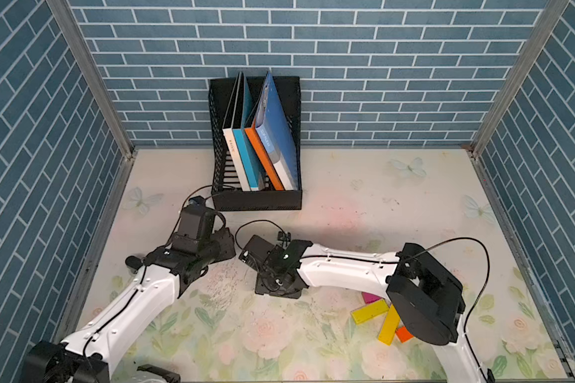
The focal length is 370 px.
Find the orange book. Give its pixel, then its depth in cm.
(277, 186), 101.3 cm
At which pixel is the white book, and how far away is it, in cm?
(231, 137), 86.2 cm
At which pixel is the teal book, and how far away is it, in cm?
(247, 149), 89.8 cm
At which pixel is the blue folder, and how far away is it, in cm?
(273, 133), 90.3 cm
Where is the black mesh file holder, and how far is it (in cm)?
(226, 191), 112.4 cm
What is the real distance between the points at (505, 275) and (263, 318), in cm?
63.9
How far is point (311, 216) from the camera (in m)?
1.079
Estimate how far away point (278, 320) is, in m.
0.874
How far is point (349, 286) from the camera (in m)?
0.596
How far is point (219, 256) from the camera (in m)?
0.781
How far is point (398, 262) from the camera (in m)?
0.544
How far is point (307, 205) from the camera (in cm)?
108.7
